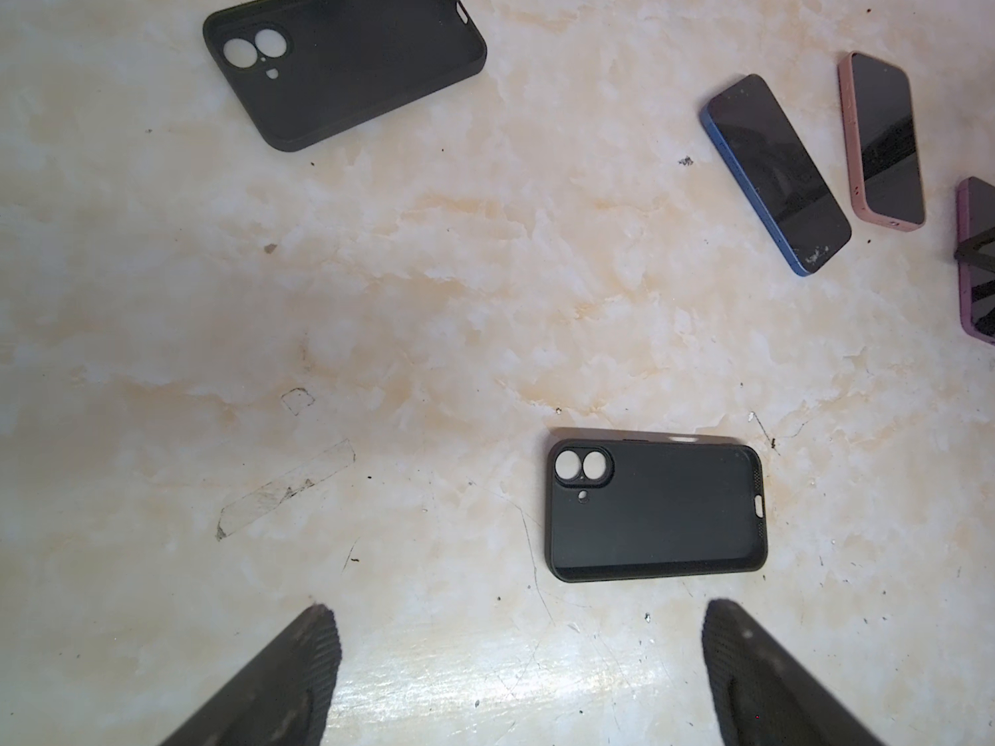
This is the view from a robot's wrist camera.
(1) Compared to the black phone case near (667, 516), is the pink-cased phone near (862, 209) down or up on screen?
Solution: up
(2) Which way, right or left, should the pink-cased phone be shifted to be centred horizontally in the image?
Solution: left
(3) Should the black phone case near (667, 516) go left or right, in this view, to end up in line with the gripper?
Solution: left
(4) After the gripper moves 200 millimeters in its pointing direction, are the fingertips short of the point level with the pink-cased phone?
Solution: yes
